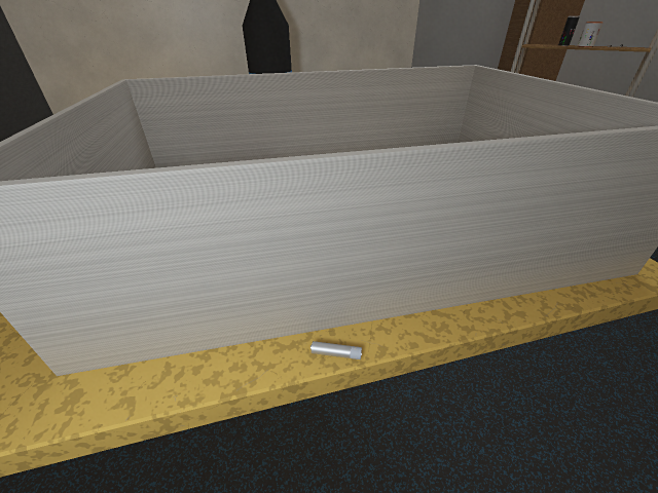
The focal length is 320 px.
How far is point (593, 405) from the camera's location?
3.827ft

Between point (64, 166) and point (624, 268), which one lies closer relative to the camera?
point (64, 166)

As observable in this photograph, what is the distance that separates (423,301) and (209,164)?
0.753 ft

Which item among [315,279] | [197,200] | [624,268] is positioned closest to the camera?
[197,200]

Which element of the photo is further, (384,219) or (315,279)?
(315,279)

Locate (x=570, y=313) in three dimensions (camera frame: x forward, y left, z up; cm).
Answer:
(32.3, -24.2, -6.8)

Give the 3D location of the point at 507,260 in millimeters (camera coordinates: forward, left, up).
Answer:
(308, -171, -13)

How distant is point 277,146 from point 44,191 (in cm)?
43.7

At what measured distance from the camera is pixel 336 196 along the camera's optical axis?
0.229m

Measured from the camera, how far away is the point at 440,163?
232mm

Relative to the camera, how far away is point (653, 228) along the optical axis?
327mm

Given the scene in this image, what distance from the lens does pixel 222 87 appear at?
51.8 cm

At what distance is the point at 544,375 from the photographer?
1.264 metres

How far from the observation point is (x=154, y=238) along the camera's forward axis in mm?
219

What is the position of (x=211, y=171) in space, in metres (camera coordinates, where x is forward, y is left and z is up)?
(0.200, 0.074, 0.047)

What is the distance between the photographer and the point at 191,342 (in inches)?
11.12

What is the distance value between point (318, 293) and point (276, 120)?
1.298 feet

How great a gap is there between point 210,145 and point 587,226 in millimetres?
548

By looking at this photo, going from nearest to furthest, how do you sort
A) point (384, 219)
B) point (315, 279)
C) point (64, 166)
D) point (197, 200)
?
point (197, 200) < point (384, 219) < point (315, 279) < point (64, 166)

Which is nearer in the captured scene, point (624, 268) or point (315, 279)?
point (315, 279)

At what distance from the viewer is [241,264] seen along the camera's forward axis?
0.806 feet

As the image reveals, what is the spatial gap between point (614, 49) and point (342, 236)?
217.1cm

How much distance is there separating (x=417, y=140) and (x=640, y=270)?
1.333 ft
